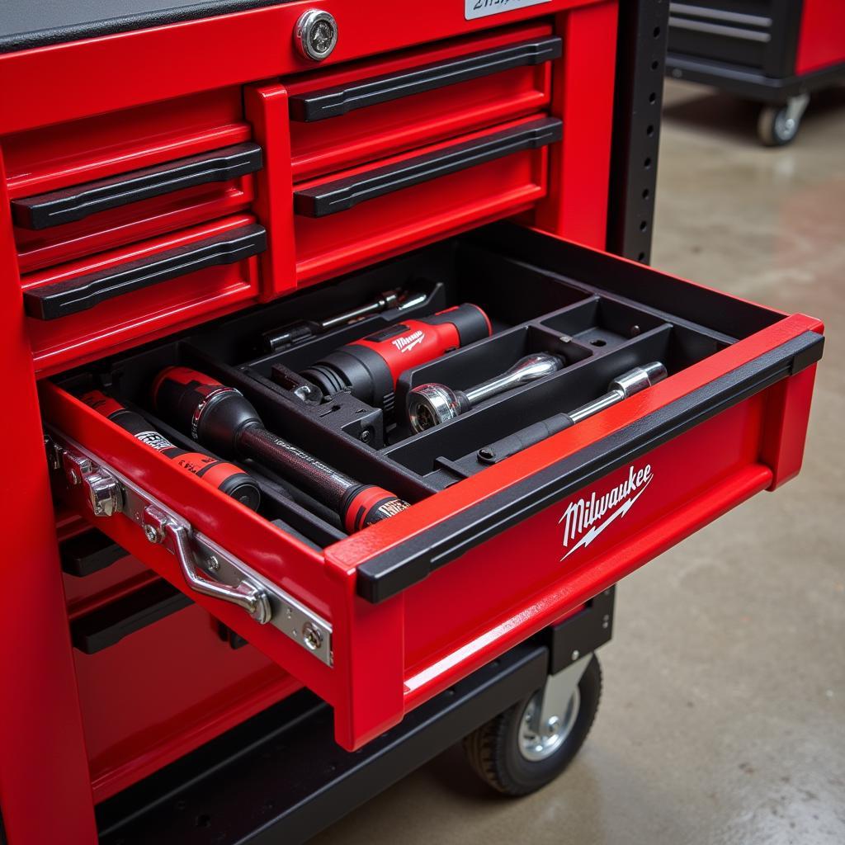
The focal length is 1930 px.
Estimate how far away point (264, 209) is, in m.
1.757
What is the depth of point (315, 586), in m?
1.479
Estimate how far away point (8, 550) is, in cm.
168.8
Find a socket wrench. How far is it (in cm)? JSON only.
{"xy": [576, 415], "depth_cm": 179.3}
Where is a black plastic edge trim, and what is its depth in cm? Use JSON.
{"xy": [575, 473], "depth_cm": 158.5}
